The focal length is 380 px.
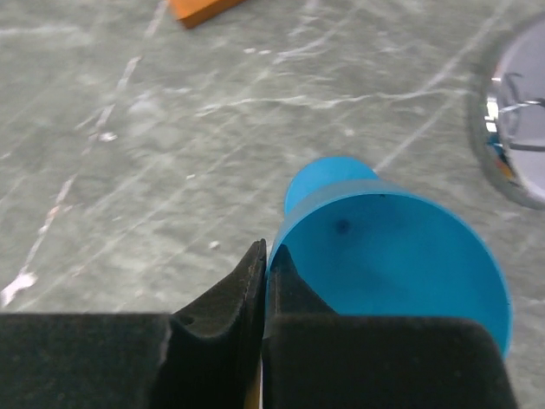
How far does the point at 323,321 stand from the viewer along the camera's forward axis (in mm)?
34

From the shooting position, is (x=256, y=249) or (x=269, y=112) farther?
(x=269, y=112)

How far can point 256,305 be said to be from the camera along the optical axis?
100mm

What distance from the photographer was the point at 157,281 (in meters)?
0.287

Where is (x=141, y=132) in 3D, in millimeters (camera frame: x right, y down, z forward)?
(-96, -53, 278)

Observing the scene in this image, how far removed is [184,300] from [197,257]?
0.034 meters

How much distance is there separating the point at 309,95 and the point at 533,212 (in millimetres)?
194

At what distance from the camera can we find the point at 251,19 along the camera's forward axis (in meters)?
0.270

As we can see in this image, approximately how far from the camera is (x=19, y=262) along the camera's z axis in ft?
0.940

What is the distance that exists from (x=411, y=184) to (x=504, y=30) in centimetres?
13.2

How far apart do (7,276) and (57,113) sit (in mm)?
129

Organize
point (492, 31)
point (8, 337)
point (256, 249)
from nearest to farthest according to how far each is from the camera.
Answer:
point (8, 337)
point (256, 249)
point (492, 31)

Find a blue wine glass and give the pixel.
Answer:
(395, 249)

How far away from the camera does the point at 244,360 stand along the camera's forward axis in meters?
0.081

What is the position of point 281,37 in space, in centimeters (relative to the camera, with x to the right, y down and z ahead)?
(0.6, -12.1, 27.1)

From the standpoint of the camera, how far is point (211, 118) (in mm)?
277

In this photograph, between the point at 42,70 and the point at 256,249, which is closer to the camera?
the point at 256,249

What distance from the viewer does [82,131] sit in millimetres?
278
